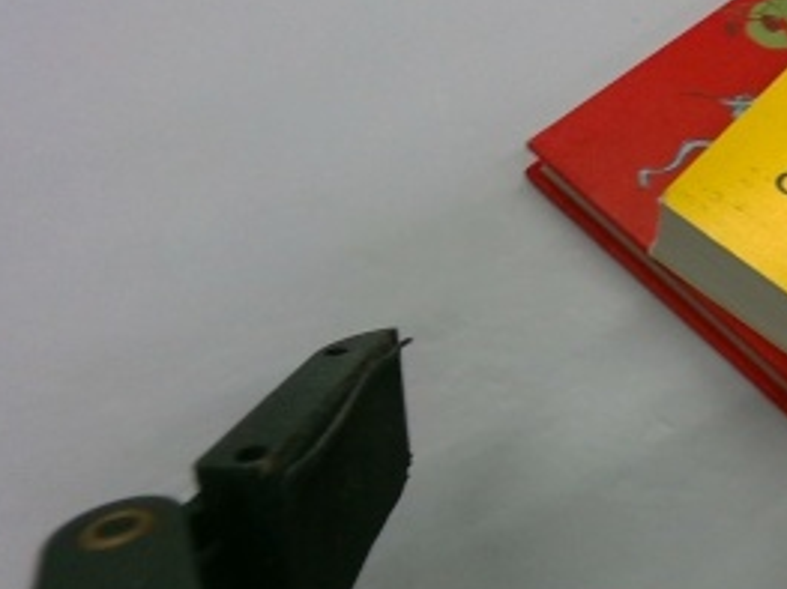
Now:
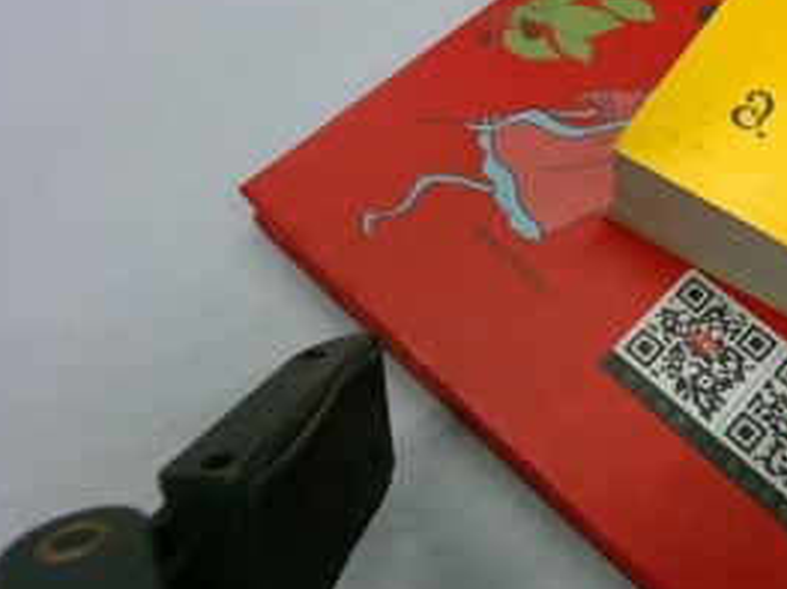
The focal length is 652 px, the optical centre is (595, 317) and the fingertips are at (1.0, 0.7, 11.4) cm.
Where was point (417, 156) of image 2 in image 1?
[681, 124]
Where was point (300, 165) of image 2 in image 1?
[581, 124]
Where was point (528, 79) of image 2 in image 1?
[771, 64]
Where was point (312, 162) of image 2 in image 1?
[591, 122]
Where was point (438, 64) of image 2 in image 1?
[693, 47]
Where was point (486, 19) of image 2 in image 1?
[729, 12]
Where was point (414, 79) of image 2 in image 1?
[673, 58]
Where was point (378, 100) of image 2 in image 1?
[642, 74]
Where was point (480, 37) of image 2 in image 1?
[726, 26]
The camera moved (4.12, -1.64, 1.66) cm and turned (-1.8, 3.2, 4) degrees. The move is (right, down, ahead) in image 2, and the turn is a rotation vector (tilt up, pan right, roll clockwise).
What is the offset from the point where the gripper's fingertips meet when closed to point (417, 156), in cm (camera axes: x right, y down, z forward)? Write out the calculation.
Match in image 1: (681, 124)
Lens distortion: small
Without the rotation = (681, 124) rotated by (1.8, -3.2, -4) degrees = (630, 98)
Disparity in x = 630 - 417 = 213 px
Pixels from centre = 630 - 595 = 35 px
Depth = (focal length × move right - pixels from centre × move ahead) / disparity = (652 × 4.12 - 35 × 1.66) / 213 = (2686.24 - 58.1) / 213 = 2628.14 / 213 = 12.3 cm
Right of the camera = (x - centre x) × depth / focal length = (417 - 595) × 12.3 / 652 = -3.4 cm
Down from the camera = (y - centre y) × depth / focal length = (156 - 317) × 12.3 / 652 = -3.0 cm
From the fingertips = (right, down, depth) - fingertips = (-3.4, -3.0, 12.3) - (1.0, 0.7, 11.4) = (-4.4, -3.7, 0.9) cm
Would the fingertips close on that exact spot? no
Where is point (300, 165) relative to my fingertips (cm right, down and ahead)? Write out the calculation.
Match in image 1: (581, 124)
Lens distortion: small
Without the rotation = (581, 124) rotated by (1.8, -3.2, -4) degrees = (530, 104)
Disparity in x = 530 - 300 = 230 px
Pixels from centre = 530 - 595 = -65 px
Depth = (focal length × move right - pixels from centre × move ahead) / disparity = (652 × 4.12 - (-65) × 1.66) / 230 = (2686.24 - (-107.9)) / 230 = 2794.14 / 230 = 12.1 cm
Right of the camera = (x - centre x) × depth / focal length = (300 - 595) × 12.1 / 652 = -5.5 cm
Down from the camera = (y - centre y) × depth / focal length = (165 - 317) × 12.1 / 652 = -2.8 cm
From the fingertips = (right, down, depth) - fingertips = (-5.5, -2.8, 12.1) - (1.0, 0.7, 11.4) = (-6.5, -3.5, 0.7) cm
Would the fingertips close on that exact spot? no
